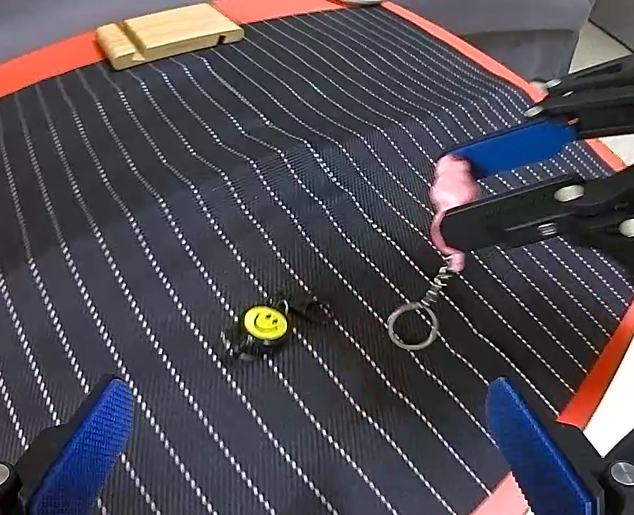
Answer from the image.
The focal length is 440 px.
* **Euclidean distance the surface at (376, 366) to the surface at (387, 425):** 1 inch
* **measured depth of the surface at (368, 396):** 8 inches
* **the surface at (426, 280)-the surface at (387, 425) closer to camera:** the surface at (387, 425)
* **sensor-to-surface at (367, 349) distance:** 8 inches
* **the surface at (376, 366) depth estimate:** 8 inches
